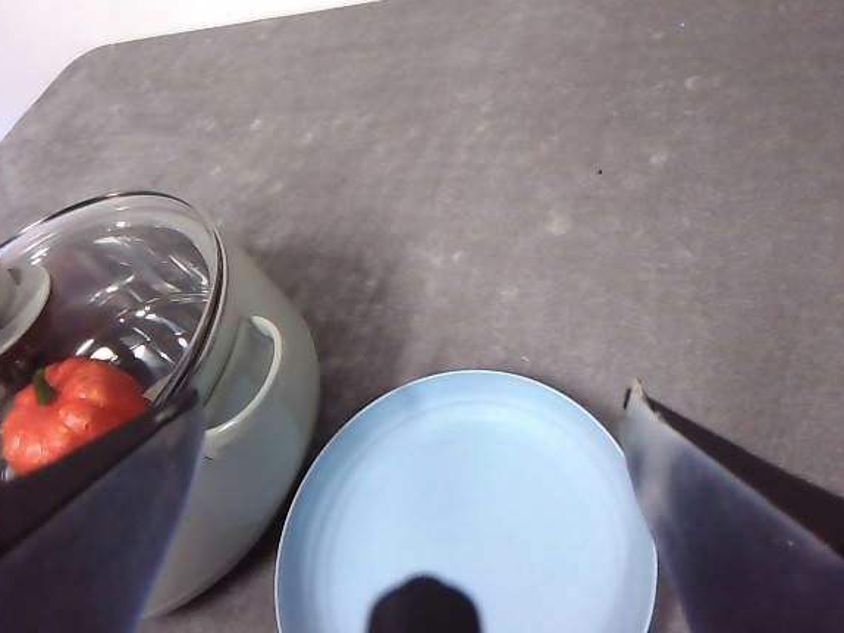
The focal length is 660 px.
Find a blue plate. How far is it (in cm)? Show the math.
Pixel: (476, 482)
Edges: (466, 372), (466, 595)
Apparent span = 595 − 372 = 223 px
Physical span ≈ 12.1 cm
Distance = focal length × physical span / apparent span = 660 × 12.1 / 223 = 35.8 cm
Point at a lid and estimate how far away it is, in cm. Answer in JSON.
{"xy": [113, 281], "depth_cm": 45.2}
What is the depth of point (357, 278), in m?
0.51
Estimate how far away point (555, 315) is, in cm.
43.2
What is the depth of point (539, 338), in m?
0.42
